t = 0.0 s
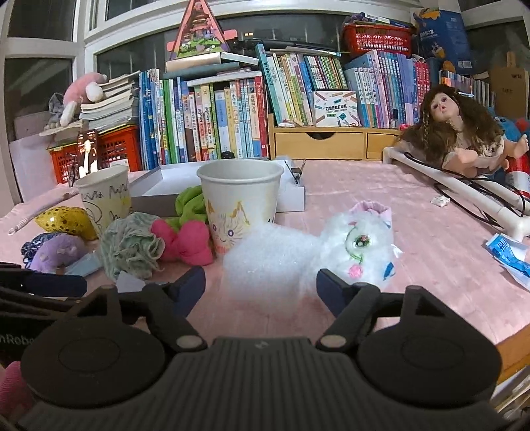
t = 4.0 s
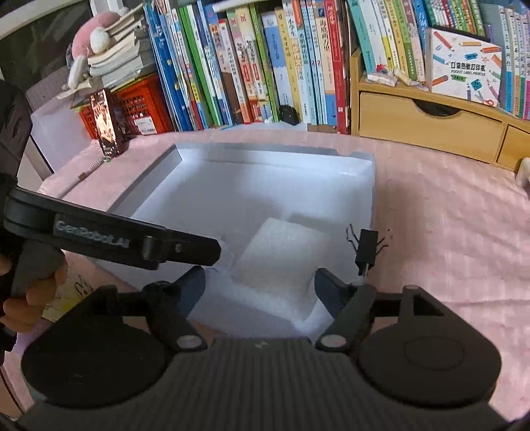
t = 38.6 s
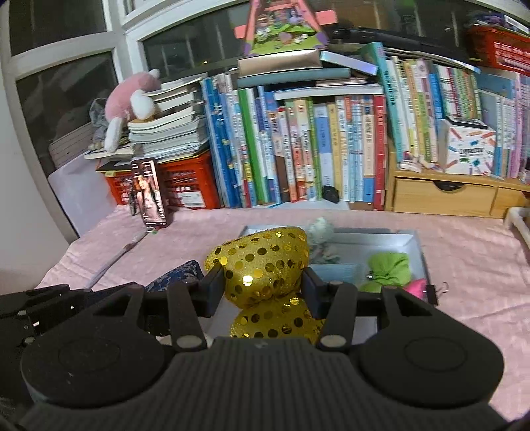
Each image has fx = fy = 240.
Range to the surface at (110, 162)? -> 60.7 centimeters
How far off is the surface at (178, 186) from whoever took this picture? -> 57.1 centimeters
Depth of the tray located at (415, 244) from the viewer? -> 34.2 centimeters
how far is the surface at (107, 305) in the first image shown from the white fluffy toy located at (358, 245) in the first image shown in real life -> 15.9 centimeters
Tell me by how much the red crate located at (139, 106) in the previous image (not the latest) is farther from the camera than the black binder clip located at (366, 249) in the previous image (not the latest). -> 28.9 centimeters
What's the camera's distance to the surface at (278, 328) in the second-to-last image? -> 17.5 centimeters
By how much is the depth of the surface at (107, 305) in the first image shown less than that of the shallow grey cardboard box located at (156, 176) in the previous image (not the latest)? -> 28.0 centimeters
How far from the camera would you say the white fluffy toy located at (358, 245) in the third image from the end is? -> 16.9 centimeters
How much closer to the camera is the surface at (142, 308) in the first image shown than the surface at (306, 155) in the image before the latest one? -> 22.5 centimeters
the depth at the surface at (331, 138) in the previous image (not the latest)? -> 36.6 centimeters
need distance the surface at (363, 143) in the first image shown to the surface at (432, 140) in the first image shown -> 22.0 centimeters
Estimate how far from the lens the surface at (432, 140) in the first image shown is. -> 39.8 centimeters
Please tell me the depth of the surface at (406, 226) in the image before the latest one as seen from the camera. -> 22.4 centimeters
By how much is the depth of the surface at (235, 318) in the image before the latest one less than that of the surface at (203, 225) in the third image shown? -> 33.9 centimeters
